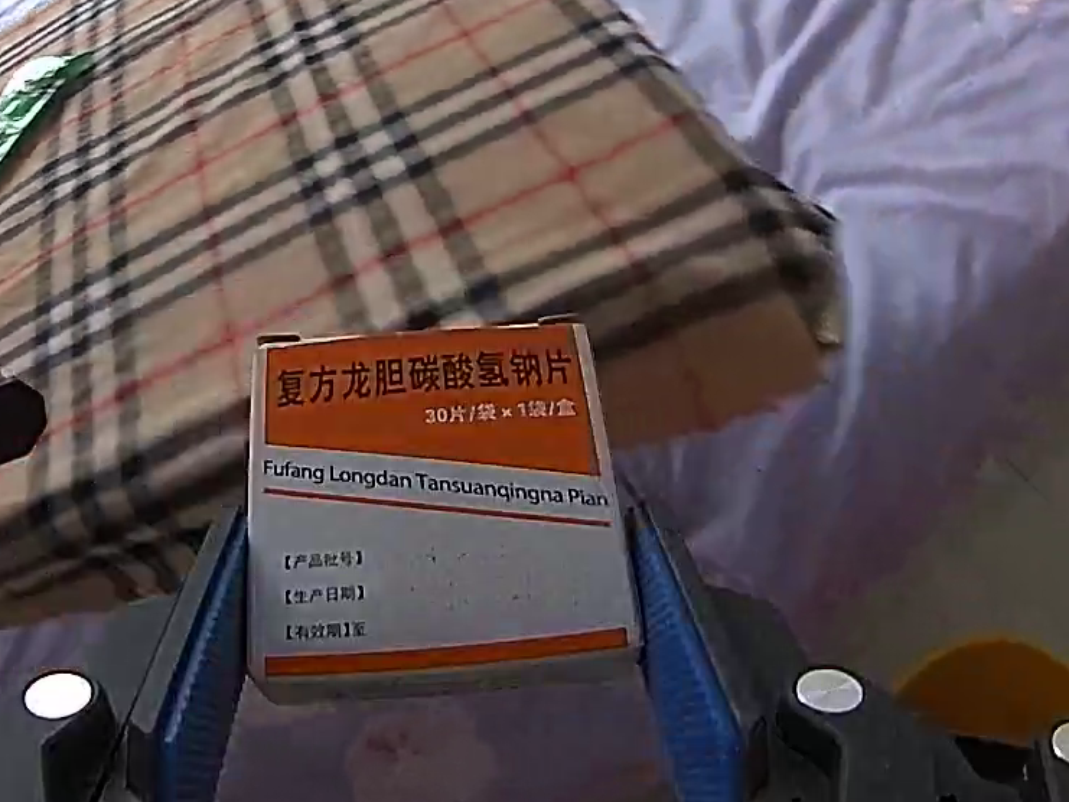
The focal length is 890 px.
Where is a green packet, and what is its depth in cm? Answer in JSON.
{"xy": [38, 82], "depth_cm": 37.7}
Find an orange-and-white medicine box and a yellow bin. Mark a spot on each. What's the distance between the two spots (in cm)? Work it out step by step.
Orange-and-white medicine box: pixel (439, 538), depth ≈ 11.1 cm
Yellow bin: pixel (984, 688), depth ≈ 47.3 cm
Offset in the image plane ≈ 42.5 cm
Depth offset = 47.3 − 11.1 = 36.2 cm
Distance = √(offset in the image plane² + depth offset²) = √(42.5² + 36.2²) = 55.8 cm
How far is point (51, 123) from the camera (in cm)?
36.6
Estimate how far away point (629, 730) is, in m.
0.415
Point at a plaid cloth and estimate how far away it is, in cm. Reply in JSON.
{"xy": [359, 108], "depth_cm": 28.7}
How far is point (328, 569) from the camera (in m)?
0.109
